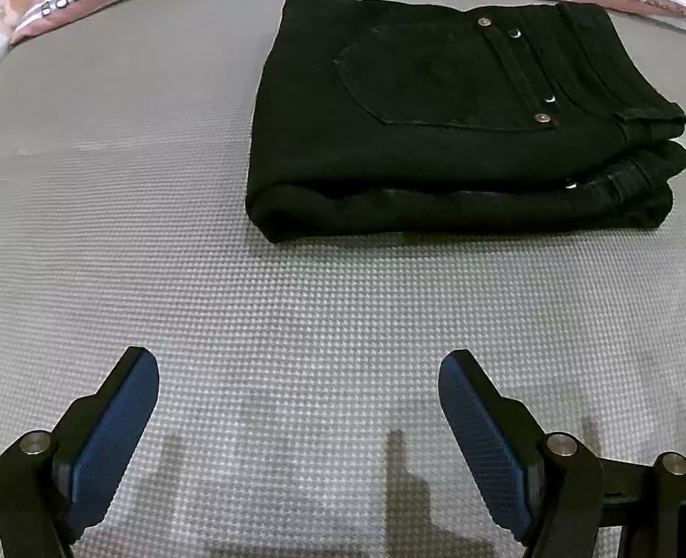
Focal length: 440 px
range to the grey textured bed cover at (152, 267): 21cm
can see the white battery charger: N
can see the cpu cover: N
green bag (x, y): not visible
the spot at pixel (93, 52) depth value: 35cm
